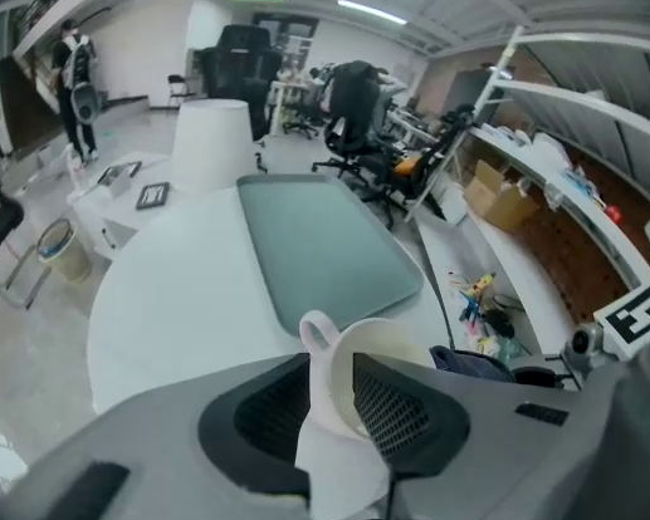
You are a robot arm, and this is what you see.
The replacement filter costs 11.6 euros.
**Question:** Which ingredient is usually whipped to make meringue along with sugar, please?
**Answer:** Egg whites

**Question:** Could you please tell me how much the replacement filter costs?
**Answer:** The replacement filter costs 11.6 euros.

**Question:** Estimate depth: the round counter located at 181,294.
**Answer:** I'd estimate 19.7 cm.

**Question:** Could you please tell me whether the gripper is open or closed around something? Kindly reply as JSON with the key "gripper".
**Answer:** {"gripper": "closed"}

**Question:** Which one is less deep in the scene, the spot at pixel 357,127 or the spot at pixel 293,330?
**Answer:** It looks like the spot at pixel 293,330 is nearer.

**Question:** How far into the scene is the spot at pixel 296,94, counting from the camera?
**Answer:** The depth is 237.0 cm.

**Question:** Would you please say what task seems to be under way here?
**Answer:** Moving a cup to a tray

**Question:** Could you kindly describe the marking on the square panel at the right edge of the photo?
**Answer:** A black and white blocky pattern

